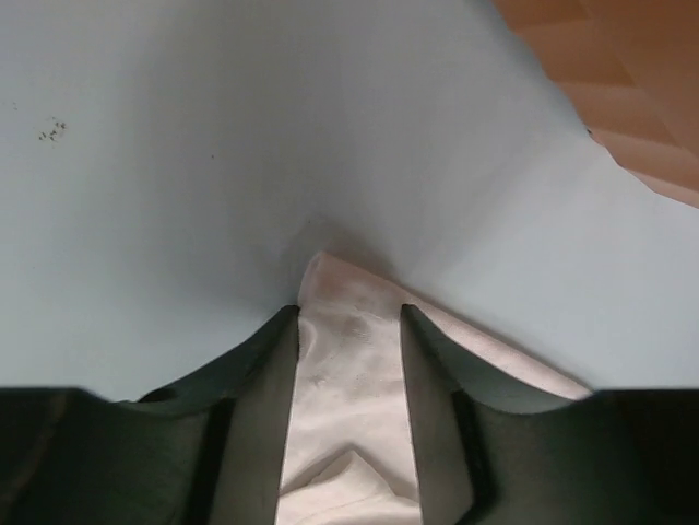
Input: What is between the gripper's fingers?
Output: A pale pinkish cloth
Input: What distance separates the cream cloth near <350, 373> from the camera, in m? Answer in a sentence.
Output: The camera sees the cream cloth near <350, 373> at a depth of 0.168 metres.
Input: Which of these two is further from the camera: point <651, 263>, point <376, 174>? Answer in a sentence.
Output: Looking at point <651, 263> and point <376, 174>, the one further back is point <651, 263>.
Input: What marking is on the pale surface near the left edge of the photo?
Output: A cluster of small dark specks
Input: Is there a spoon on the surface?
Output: No, there is no spoon in view.
